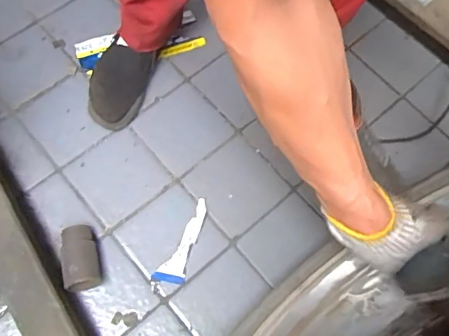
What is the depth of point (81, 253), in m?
0.75
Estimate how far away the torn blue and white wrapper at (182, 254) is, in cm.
82.5
